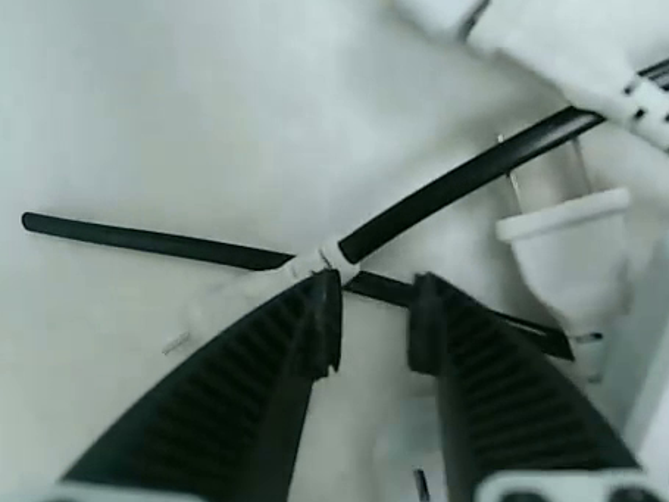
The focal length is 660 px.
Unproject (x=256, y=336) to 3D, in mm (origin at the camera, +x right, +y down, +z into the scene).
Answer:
(-13, 14, 113)

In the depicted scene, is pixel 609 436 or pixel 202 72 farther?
pixel 202 72

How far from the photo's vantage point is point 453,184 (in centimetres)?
11.9

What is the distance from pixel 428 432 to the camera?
139 mm

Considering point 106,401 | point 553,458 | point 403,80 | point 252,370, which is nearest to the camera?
point 553,458

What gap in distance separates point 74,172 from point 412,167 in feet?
0.276

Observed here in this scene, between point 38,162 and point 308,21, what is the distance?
0.078 meters

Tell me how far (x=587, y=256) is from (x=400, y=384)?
51mm

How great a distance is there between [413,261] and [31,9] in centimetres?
10.7

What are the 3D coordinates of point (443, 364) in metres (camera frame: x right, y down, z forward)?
(0.018, 0.019, 0.109)

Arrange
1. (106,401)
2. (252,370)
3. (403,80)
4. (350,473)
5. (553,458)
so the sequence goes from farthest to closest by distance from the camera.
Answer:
(106,401) → (350,473) → (403,80) → (252,370) → (553,458)

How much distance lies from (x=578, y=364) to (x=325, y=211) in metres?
0.060

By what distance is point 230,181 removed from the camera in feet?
0.492

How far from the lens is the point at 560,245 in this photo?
117 millimetres

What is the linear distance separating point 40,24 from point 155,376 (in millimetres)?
88

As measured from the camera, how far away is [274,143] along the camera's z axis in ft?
0.473

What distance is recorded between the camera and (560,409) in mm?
92

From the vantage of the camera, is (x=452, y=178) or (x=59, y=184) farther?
(x=59, y=184)

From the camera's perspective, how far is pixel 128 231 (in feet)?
0.526

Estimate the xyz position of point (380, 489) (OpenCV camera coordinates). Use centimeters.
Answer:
(1.0, 5.3, 15.1)

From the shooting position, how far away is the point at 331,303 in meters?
0.126

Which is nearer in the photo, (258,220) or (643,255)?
(643,255)

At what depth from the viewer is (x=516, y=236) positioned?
0.119 meters
